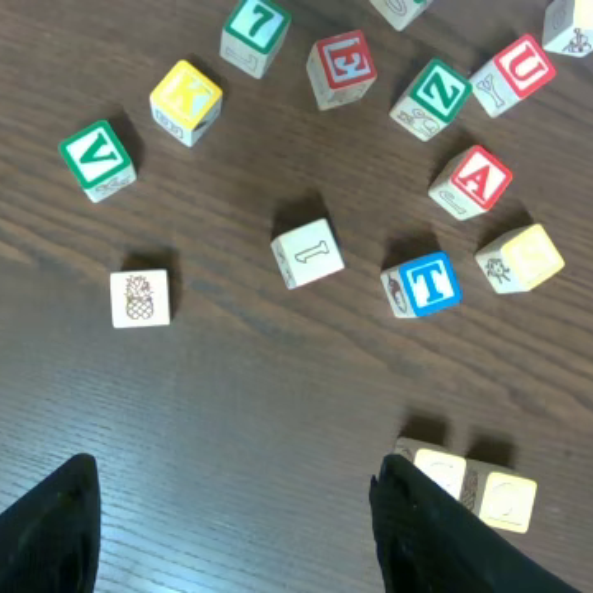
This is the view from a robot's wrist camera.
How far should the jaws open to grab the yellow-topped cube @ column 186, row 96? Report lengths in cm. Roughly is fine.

3 cm

